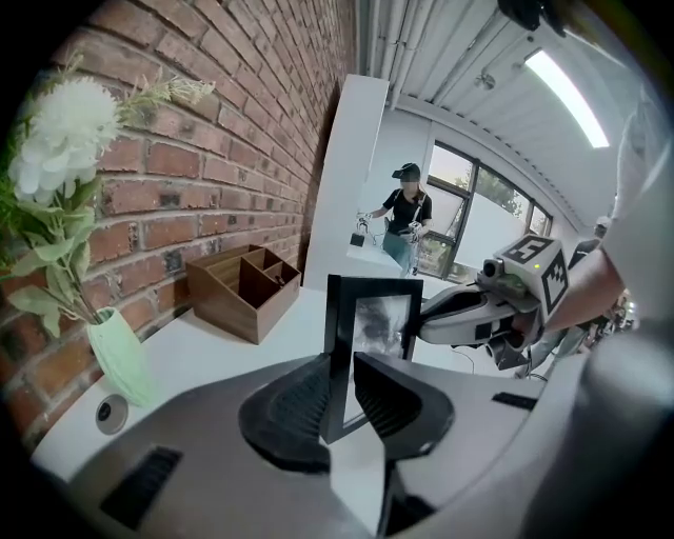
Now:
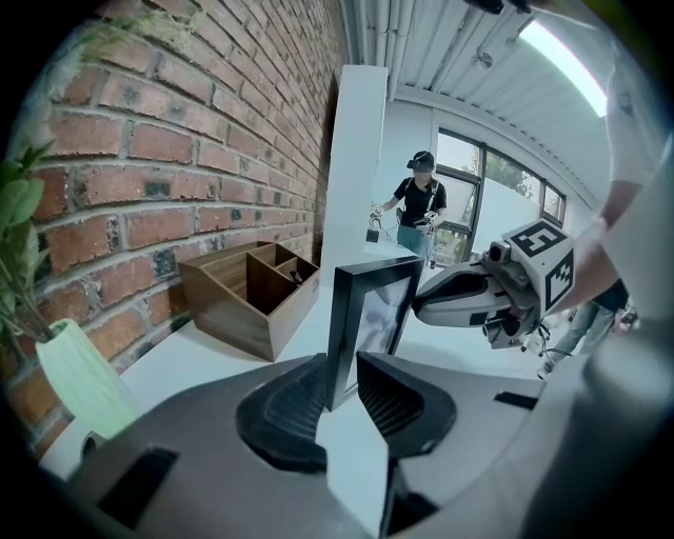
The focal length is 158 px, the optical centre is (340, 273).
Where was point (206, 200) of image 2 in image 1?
[209, 208]
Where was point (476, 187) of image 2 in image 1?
[465, 201]
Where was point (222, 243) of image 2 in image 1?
[220, 245]
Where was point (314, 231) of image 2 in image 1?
[302, 232]
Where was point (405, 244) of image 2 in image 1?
[389, 251]
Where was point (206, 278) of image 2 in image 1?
[209, 277]
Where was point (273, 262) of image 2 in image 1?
[262, 266]
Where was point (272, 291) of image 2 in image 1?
[260, 289]
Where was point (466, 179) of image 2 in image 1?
[456, 192]
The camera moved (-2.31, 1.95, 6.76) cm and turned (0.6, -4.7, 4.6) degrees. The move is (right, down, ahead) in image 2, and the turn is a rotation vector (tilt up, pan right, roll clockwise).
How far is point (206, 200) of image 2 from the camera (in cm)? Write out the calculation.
Match in image 1: (209, 208)
Lens distortion: too large to triangulate
Depth by eye ≈ 22.2 cm
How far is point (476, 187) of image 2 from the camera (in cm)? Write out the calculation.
Match in image 1: (465, 201)
Lens distortion: too large to triangulate
Depth by eye ≈ 184.0 cm
